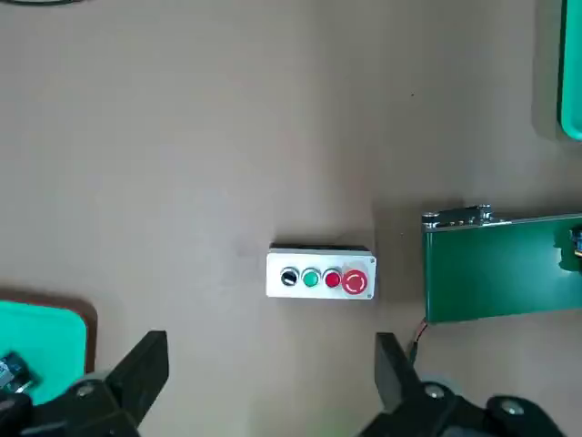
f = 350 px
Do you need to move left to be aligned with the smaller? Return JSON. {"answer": false}
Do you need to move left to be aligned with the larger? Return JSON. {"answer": false}
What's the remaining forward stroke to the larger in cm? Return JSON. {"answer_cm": 37.0}
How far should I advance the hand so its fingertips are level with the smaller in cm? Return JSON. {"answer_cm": 37.8}
